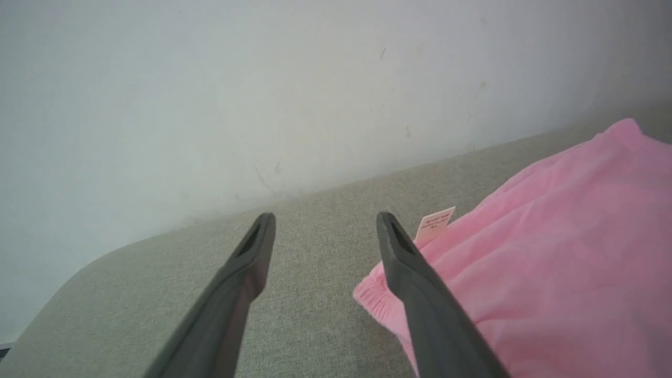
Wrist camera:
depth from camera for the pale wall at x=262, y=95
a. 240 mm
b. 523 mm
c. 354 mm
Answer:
c.
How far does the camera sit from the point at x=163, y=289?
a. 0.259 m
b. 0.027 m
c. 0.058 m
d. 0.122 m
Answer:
a.
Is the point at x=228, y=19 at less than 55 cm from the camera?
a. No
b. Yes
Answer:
b.
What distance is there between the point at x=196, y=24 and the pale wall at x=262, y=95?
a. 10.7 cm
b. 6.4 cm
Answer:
a.
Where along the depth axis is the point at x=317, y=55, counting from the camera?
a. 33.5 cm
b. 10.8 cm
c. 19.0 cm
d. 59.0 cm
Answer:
a.
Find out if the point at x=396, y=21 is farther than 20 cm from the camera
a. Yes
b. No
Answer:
a.
